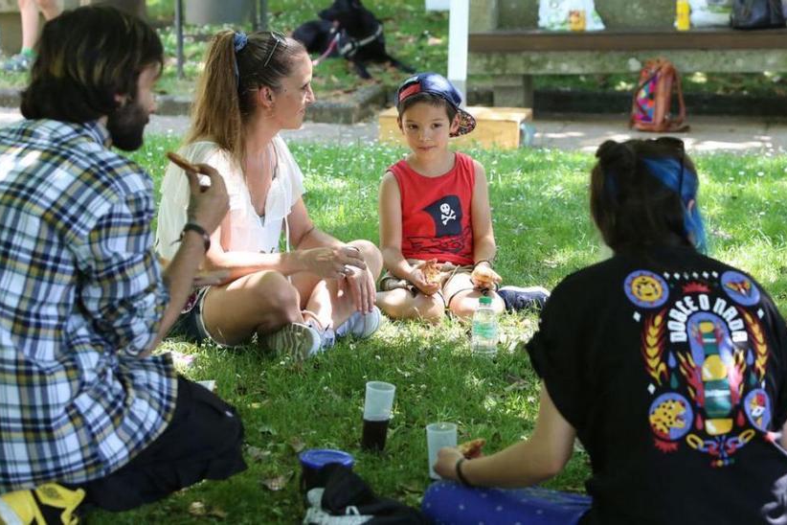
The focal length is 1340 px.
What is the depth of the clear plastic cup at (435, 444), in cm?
373.0
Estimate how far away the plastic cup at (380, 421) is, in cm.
395.3
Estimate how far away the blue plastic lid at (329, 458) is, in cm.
353.1
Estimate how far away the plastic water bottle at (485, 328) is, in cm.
493.0
